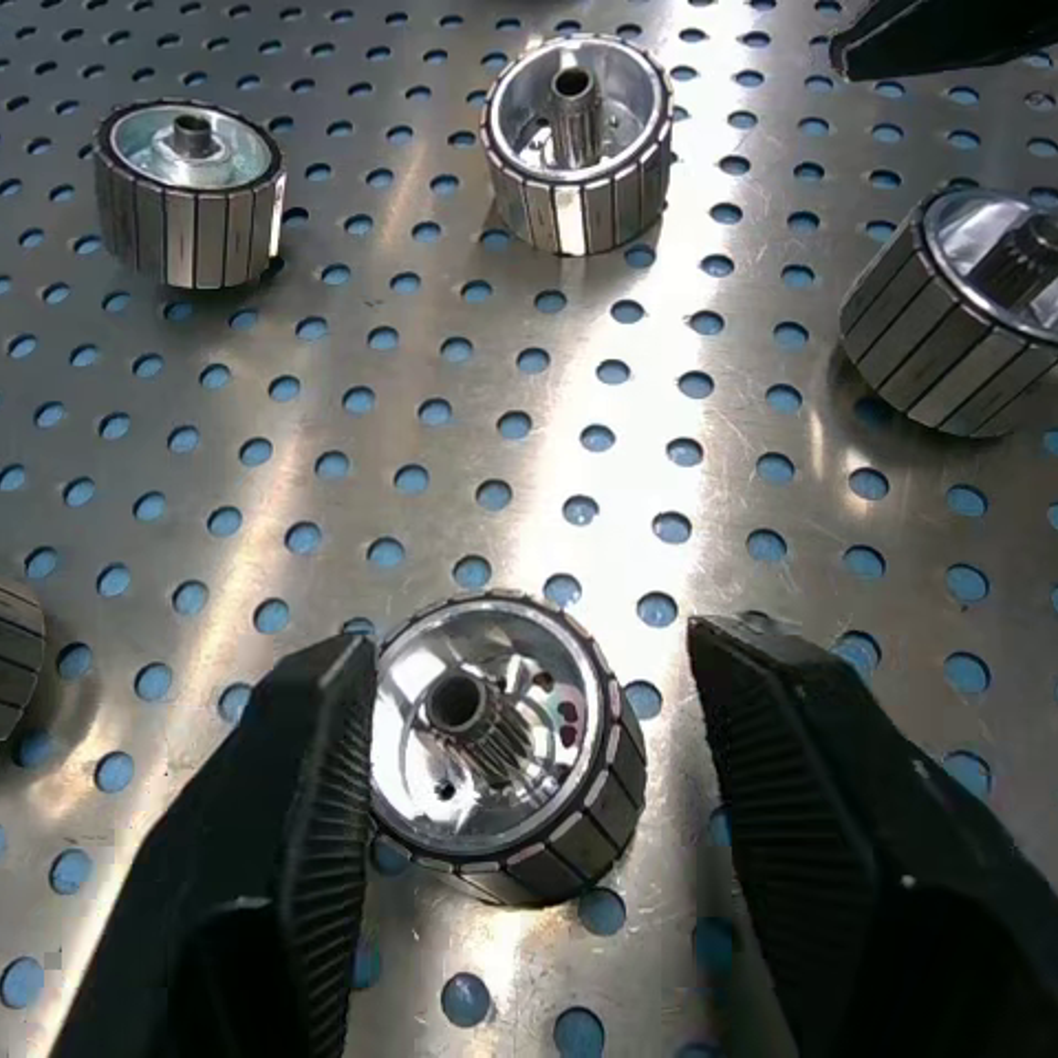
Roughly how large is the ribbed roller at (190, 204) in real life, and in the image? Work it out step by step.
Actual size ≈ 4.1 cm
Edge pixels: (190, 102), (190, 287)
Size in the image = 287 - 102 = 185 px
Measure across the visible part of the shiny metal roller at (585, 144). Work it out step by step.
Actual size ≈ 4.0 cm
Edge pixels: (481, 144), (668, 144)
Size in the image = 668 - 481 = 187 px
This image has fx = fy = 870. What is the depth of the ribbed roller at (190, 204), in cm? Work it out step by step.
Depth = focal length * actual size / size in the image = 870 * 4.1 / 185 = 19.3 cm
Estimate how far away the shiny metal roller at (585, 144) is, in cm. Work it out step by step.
Depth = focal length * actual size / size in the image = 870 * 4.0 / 187 = 18.6 cm
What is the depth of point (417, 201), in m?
0.217
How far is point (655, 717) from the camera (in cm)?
14.2
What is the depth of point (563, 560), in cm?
16.1
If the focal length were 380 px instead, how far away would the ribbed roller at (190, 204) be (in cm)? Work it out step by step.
Depth = focal length * actual size / size in the image = 380 * 4.1 / 185 = 8.4 cm
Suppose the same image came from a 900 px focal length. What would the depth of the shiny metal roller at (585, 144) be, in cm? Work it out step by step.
Depth = focal length * actual size / size in the image = 900 * 4.0 / 187 = 19.3 cm
